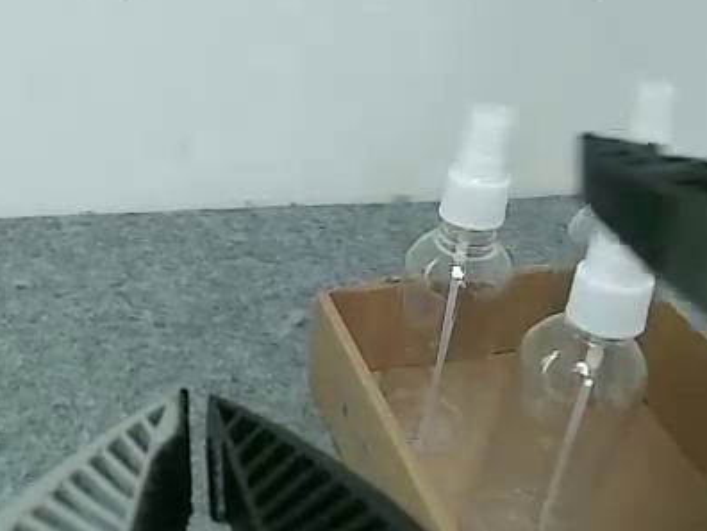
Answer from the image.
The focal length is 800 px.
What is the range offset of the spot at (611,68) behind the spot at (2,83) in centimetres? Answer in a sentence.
The gap is 11.1 centimeters.
